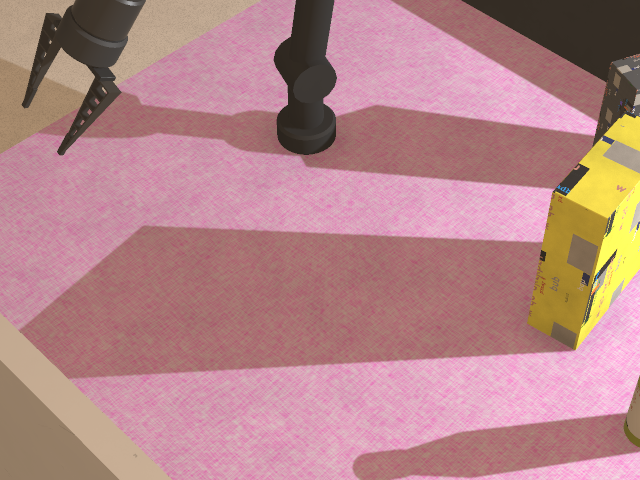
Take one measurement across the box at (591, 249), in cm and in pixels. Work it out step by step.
Real span ≈ 27.3 cm
Edge pixels: (573, 348), (617, 119)
Apparent span = sqrt((617 - 573)^2 + (348 - 119)^2) = 233 px
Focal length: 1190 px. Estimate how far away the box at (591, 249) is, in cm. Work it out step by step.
Distance = focal length * real span / apparent span = 1190 * 27.3 / 233 = 139.4 cm
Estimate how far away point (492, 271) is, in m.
1.491
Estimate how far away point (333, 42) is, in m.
1.797
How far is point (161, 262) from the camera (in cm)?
150.7
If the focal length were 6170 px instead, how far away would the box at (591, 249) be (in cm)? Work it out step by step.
Distance = focal length * real span / apparent span = 6170 * 27.3 / 233 = 722.9 cm
